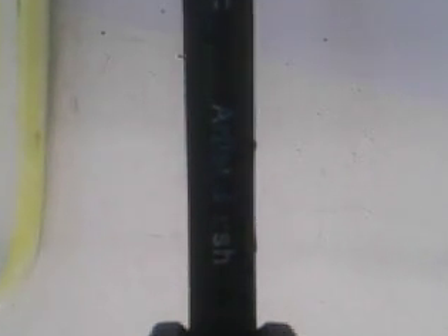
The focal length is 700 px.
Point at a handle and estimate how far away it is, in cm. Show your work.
Pixel: (219, 133)
Edges: (188, 219), (254, 218)
Apparent size = sqrt((254 - 188)^2 + (219 - 218)^2) = 66 px
Actual size ≈ 1.1 cm
Distance from the camera = focal length * actual size / apparent size = 700 * 1.1 / 66 = 11.7 cm
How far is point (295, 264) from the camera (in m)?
0.201
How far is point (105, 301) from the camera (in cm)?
20.7
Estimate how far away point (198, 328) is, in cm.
10.7
